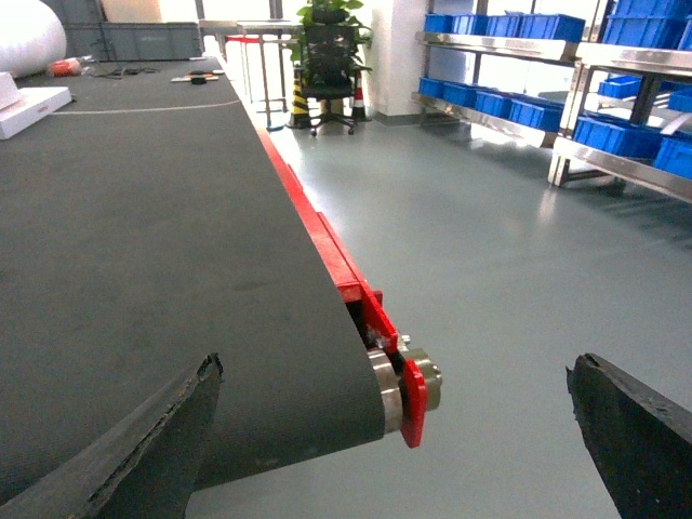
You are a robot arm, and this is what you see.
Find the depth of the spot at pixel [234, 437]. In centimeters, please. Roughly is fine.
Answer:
36 centimeters.
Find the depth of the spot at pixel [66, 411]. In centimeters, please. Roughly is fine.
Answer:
36 centimeters.
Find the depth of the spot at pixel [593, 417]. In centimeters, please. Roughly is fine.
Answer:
9 centimeters.
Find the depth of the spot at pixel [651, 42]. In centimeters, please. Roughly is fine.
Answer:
219 centimeters.
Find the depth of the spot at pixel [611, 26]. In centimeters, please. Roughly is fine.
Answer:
237 centimeters.
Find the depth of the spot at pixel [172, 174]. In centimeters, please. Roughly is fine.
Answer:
88 centimeters.
